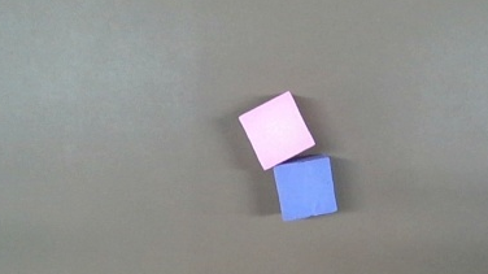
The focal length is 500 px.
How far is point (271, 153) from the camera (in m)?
0.523
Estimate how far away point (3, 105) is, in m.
0.574
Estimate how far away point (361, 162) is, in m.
0.586
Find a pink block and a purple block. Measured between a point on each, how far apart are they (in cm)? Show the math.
Pink block: at (274, 126), depth ≈ 52.0 cm
Purple block: at (303, 179), depth ≈ 52.8 cm
Difference in the image plane ≈ 6.2 cm
Depth difference = 52.8 − 52.0 = 0.8 cm
Total distance = √(difference in the image plane² + depth difference²) = √(6.2² + 0.8²) = 6.3 cm
